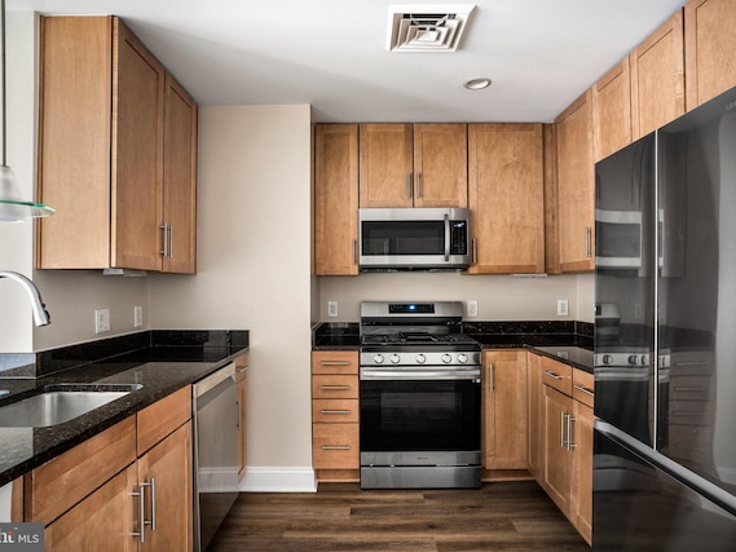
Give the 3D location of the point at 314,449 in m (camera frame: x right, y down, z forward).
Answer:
(-0.33, 1.07, 3.06)

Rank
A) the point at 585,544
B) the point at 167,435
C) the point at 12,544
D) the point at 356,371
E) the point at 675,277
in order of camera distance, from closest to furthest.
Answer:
the point at 12,544
the point at 675,277
the point at 167,435
the point at 585,544
the point at 356,371

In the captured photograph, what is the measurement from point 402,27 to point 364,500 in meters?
2.51

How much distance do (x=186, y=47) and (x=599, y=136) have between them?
2169mm

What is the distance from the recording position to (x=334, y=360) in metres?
3.07

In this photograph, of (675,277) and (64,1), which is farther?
(64,1)

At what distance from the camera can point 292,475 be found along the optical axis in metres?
3.02

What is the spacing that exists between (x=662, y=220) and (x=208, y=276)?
2.47m

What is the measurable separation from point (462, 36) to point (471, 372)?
6.17 ft

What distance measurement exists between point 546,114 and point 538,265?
1.00 metres

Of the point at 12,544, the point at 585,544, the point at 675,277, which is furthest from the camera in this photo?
the point at 585,544

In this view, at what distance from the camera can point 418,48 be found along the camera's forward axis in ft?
7.55

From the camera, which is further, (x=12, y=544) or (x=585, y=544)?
(x=585, y=544)

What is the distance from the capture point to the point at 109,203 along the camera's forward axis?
2044 millimetres

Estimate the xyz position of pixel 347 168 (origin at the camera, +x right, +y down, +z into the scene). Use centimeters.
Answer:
(-14, -73, 339)

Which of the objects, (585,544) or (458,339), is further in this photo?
(458,339)

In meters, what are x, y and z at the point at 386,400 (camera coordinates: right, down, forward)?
(0.11, 0.76, 3.04)

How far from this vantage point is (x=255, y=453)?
3040mm

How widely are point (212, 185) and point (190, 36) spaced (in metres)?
0.99

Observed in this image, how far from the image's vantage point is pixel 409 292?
3689 mm

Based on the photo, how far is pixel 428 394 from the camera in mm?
3037

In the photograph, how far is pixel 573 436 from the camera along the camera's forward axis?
243 centimetres

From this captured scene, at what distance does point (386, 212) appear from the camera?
3.33 metres
